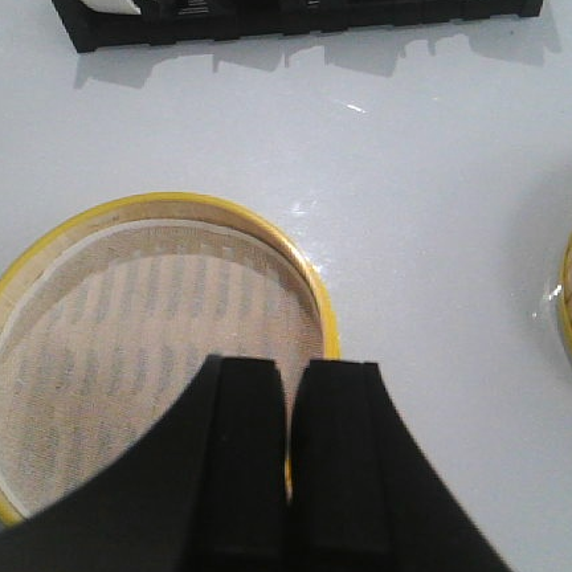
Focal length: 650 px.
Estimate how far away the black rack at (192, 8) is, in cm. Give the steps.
True size ≈ 40.2 cm
Edges: (58, 12), (538, 12)
Apparent size = 538 - 58 = 480 px
Distance = focal length × true size / apparent size = 650 × 40.2 / 480 = 54.4 cm
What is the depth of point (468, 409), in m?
0.400
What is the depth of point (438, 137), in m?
0.503
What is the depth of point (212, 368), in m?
0.109
